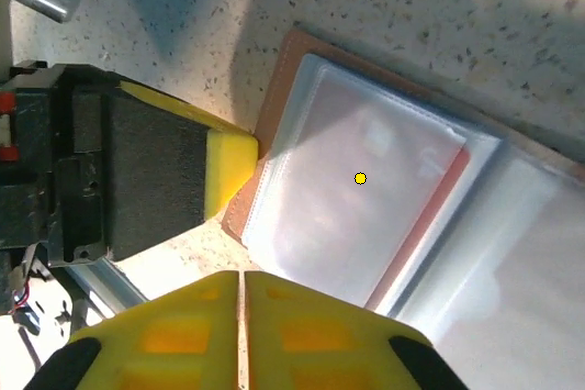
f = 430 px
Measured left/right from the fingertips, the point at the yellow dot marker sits 4.2 cm right.
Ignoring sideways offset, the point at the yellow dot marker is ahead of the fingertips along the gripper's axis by 5.9 cm.
